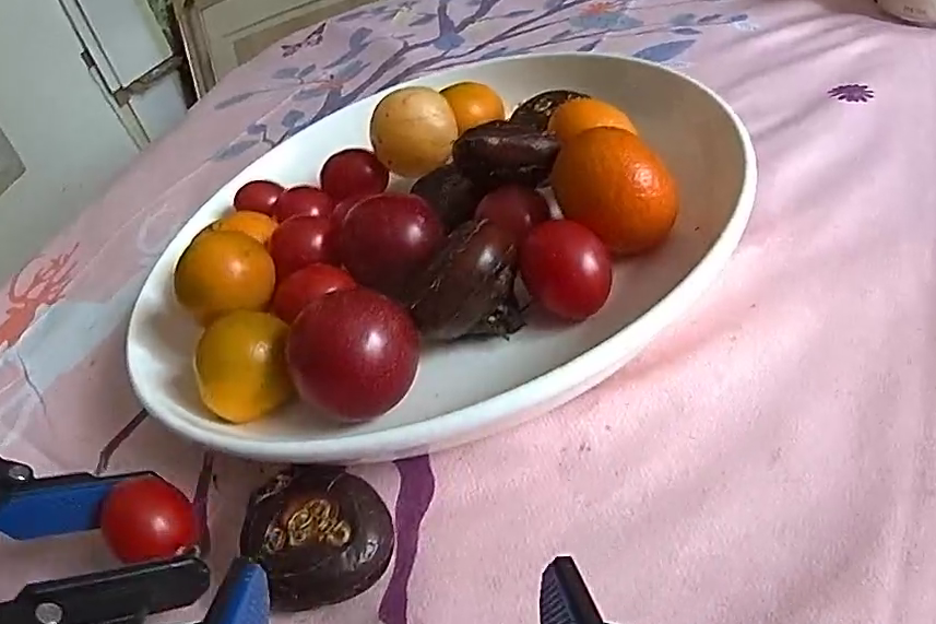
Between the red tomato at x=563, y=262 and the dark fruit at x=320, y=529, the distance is 4.2 inches.
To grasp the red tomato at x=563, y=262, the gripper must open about 1.2 inches.
